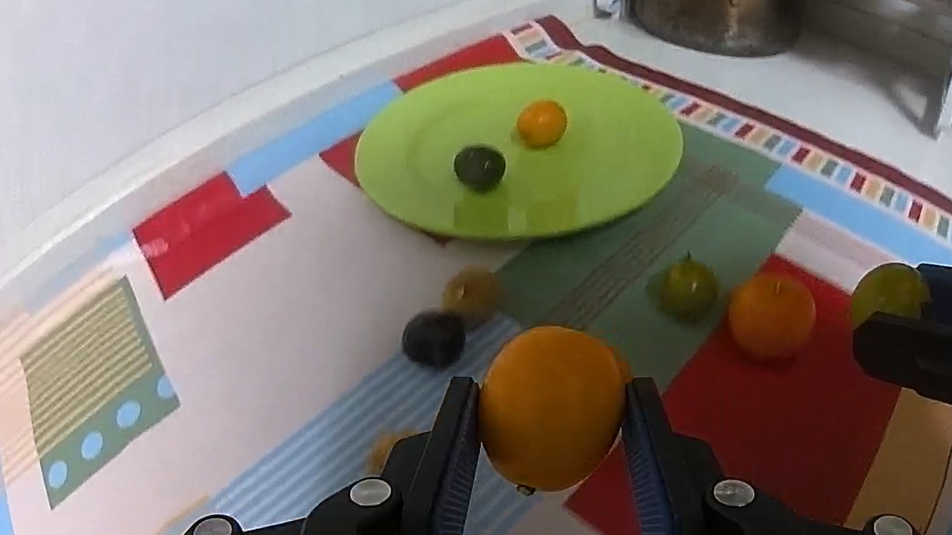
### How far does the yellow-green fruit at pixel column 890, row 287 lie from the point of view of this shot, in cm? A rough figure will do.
Approx. 13 centimeters.

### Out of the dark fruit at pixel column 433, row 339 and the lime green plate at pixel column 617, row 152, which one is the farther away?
The lime green plate.

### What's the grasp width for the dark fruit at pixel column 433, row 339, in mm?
Approx. 28 millimeters.

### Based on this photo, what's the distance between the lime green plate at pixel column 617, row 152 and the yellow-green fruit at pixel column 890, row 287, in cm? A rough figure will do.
Approx. 24 centimeters.

